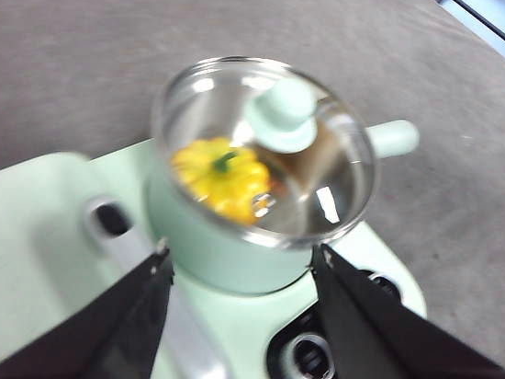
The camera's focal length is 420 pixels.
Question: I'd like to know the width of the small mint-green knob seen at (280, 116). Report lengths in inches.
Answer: Best guess: 1.6 inches.

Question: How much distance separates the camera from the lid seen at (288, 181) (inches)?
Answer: It's about 14.7 inches away.

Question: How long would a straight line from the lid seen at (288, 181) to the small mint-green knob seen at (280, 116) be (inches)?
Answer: The distance is about 5.2 inches.

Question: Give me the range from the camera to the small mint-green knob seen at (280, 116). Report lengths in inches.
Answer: Approximately 9.9 inches.

